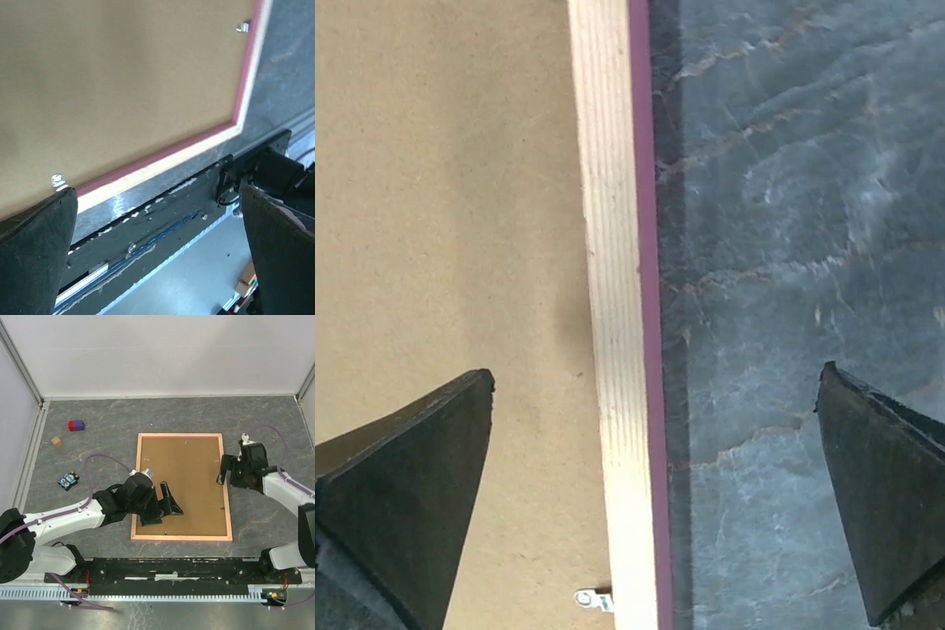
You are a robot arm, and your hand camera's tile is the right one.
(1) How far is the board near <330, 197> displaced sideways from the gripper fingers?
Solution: 108 millimeters left
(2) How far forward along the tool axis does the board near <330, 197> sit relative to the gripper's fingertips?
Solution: roughly 67 millimeters
